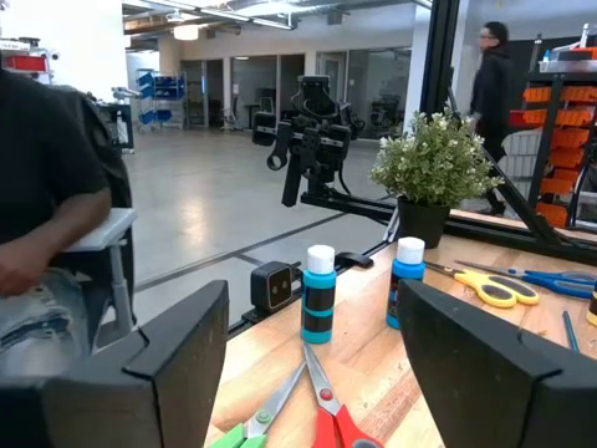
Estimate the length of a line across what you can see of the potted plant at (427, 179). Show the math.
Physical span ≈ 16.3 cm
Edges: (398, 201), (481, 140)
Span in the image = √((481 − 398)² + (201 − 140)²) = 103 px
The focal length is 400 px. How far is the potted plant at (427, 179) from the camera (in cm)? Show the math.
Distance from the camera = focal length × physical span / span in the image = 400 × 16.3 / 103 = 63.3 cm
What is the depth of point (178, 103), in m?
5.415
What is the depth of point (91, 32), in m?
4.572
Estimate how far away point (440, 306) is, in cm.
8.5
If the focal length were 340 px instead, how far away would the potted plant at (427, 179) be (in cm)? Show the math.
Distance from the camera = focal length × physical span / span in the image = 340 × 16.3 / 103 = 53.8 cm
